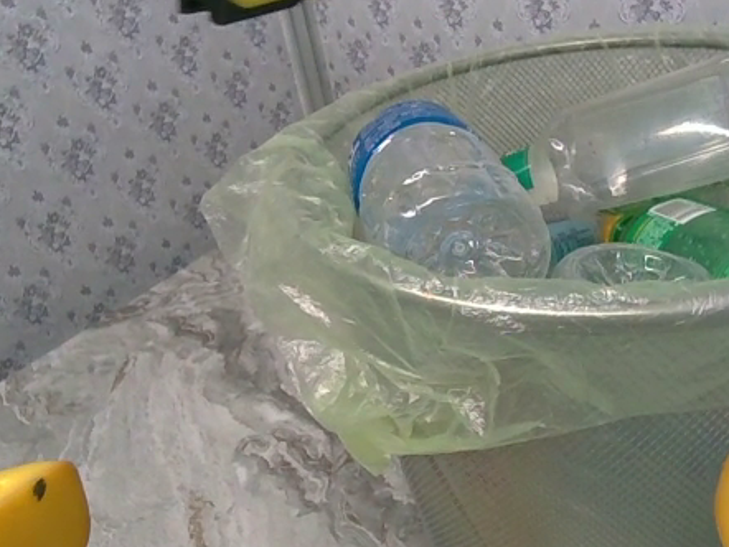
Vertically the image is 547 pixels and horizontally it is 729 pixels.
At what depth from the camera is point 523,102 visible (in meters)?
0.38

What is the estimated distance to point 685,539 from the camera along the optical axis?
243mm

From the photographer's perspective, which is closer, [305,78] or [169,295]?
[169,295]

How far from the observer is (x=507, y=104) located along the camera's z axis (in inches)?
15.11

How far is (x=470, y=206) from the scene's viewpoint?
0.24 m

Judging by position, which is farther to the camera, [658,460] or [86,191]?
[86,191]

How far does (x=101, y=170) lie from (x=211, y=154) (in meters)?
0.15

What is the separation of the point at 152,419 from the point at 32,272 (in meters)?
0.27

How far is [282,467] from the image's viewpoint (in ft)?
1.70

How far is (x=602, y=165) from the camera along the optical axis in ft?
1.06

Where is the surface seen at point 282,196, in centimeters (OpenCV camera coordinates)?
(-3.2, -3.0, 25.4)

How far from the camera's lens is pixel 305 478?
0.51m

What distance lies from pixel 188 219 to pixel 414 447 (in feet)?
2.27

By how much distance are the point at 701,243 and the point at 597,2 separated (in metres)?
0.45

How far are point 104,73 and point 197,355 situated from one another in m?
0.35

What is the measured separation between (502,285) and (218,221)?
0.487ft

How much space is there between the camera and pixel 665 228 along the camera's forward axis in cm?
28.4

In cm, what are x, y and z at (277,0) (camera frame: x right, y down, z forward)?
(-3.2, -10.0, 23.2)

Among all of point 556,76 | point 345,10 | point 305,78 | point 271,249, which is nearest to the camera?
point 271,249

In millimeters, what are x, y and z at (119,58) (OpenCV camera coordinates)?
(-284, -250, 747)

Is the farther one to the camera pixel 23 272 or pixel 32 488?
pixel 23 272

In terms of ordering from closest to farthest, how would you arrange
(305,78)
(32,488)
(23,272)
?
(32,488)
(23,272)
(305,78)

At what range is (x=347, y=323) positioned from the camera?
220 mm
